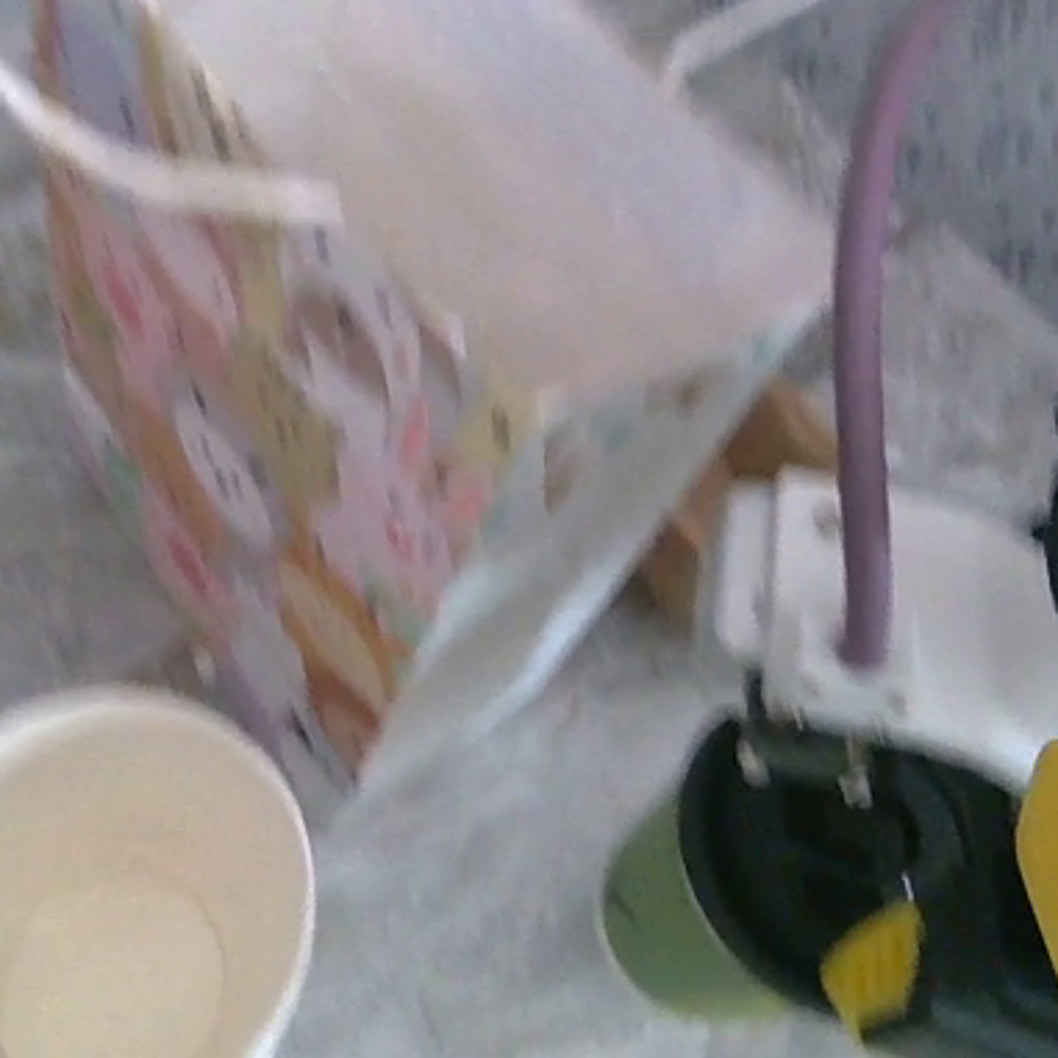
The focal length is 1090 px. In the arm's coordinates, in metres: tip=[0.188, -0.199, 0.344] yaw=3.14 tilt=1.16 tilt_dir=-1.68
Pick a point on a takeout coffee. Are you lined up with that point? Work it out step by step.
Takeout coffee: at (673, 934)
Going straight down, the gripper lands: below the picture
Offset right in the picture ≈ 0.114 m
Offset up in the picture ≈ 0.049 m
Picture right, in the arm's axes = (cos(yaw), sin(yaw)) = (cos(3.14), sin(3.14)) = (-1.000, 0.002)
Picture up, in the arm's axes = (-sin(yaw), cos(yaw)) = (-0.002, -1.000)
Move = offset right × picture right + offset up × picture up = 0.114 × (-1.000, 0.002) + 0.049 × (-0.002, -1.000) = (-0.114, -0.049) m
Target = tip + move = (0.188, -0.199) + (-0.114, -0.049) = (0.074, -0.248) m
Distance to move = √((-0.114)² + (-0.049)²) = 0.124 m
Lined up (within 0.02 m)? 0.124 ≥ 0.02, so no
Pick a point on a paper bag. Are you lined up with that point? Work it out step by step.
Paper bag: at (395, 309)
Going straight down, the gripper lands: below the picture
Offset right in the picture ≈ 0.000 m
Offset up in the picture ≈ 0.126 m
Picture right, in the arm's axes = (cos(yaw), sin(yaw)) = (cos(3.14), sin(3.14)) = (-1.000, 0.002)
Picture up, in the arm's axes = (-sin(yaw), cos(yaw)) = (-0.002, -1.000)
Move = offset right × picture right + offset up × picture up = 0.000 × (-1.000, 0.002) + 0.126 × (-0.002, -1.000) = (0.000, -0.126) m
Target = tip + move = (0.188, -0.199) + (0.000, -0.126) = (0.188, -0.325) m
Distance to move = √(0.000² + (-0.126)²) = 0.126 m
Lined up (within 0.02 m)? 0.126 ≥ 0.02, so no
